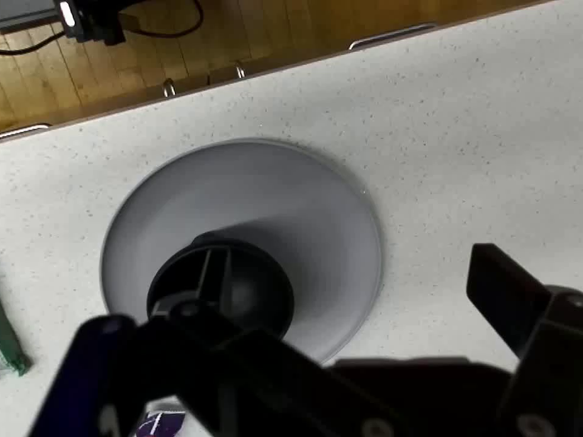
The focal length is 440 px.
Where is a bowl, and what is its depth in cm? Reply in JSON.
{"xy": [263, 292], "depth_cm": 37.6}
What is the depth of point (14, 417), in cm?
46.3
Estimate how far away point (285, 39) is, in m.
1.195
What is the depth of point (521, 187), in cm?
43.8
